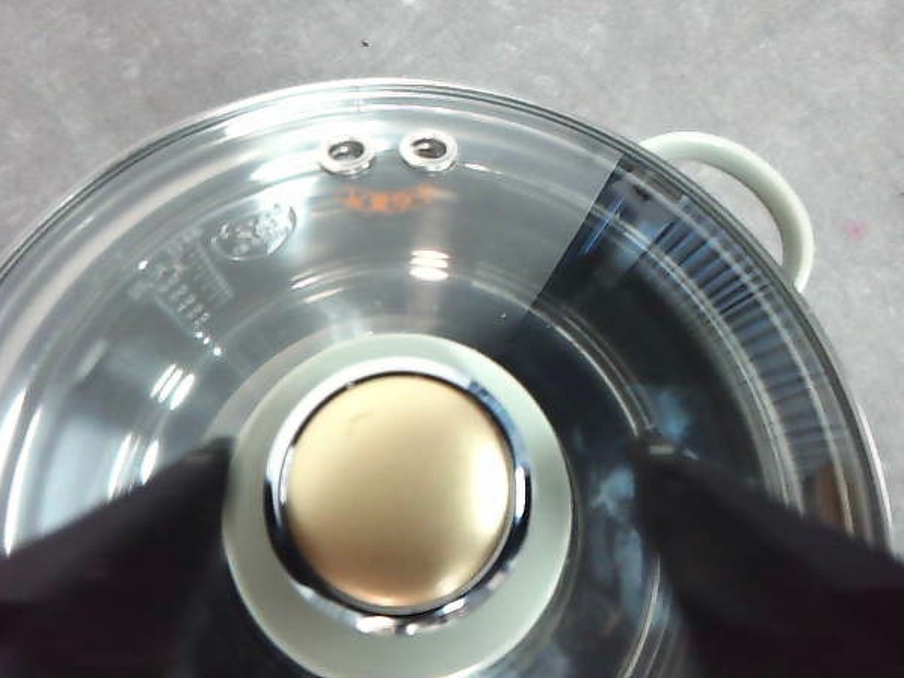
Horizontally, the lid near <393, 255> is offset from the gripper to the left.
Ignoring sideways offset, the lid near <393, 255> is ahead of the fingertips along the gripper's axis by 0.10 m.
